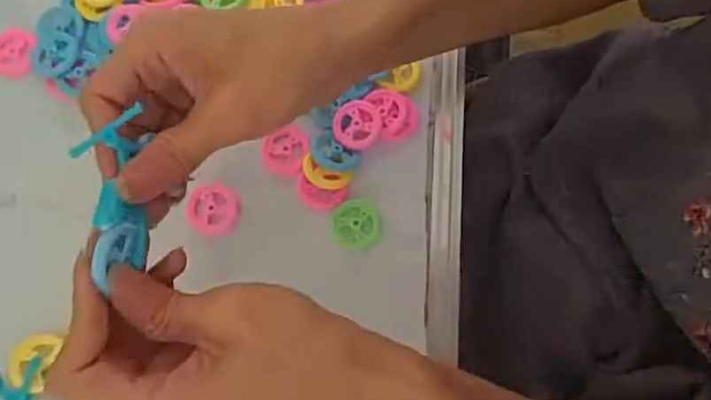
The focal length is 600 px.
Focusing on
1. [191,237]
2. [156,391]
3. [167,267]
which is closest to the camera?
[156,391]

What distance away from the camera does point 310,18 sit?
24.8cm

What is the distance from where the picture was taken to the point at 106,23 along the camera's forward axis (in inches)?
13.84

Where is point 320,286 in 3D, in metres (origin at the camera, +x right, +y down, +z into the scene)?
(-0.020, 0.050, 0.348)

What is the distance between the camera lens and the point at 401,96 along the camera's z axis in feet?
1.197

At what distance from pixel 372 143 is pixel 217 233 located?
0.104 meters

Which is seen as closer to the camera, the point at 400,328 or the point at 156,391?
the point at 156,391

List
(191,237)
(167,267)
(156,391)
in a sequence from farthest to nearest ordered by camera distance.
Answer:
1. (191,237)
2. (167,267)
3. (156,391)

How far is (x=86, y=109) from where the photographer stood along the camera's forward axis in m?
0.239

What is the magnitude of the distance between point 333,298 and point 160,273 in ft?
0.417

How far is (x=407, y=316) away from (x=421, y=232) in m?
0.049

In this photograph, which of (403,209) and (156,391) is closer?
(156,391)

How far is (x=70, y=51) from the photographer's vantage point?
35.6cm

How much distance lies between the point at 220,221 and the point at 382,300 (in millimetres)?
104

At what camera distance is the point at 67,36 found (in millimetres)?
359

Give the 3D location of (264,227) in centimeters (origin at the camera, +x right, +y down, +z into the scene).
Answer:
(-5.4, 1.6, 35.1)

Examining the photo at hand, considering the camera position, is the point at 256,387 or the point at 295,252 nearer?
the point at 256,387

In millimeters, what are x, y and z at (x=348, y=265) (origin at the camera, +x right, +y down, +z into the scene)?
(-5, 38, 351)

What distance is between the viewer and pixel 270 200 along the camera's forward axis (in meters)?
0.353

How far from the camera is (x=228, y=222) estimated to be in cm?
34.6

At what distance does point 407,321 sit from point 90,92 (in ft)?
0.672

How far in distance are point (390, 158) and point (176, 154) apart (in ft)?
0.490

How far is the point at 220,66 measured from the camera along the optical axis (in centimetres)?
23.5
